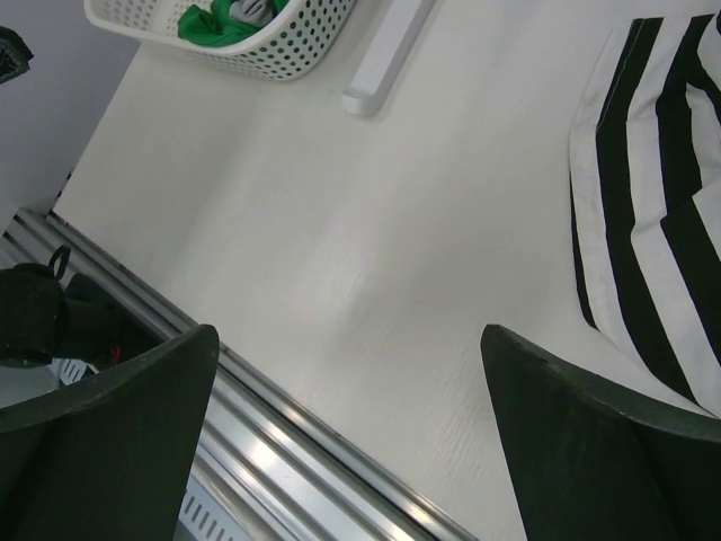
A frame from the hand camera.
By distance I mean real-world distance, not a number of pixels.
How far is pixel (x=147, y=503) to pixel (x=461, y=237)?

Approximately 30.1 cm

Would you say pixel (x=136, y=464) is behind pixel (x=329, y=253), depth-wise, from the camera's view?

No

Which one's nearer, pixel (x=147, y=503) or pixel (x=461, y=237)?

Pixel (x=147, y=503)

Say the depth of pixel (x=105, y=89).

Approximately 66.6 cm

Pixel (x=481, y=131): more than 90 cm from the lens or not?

No

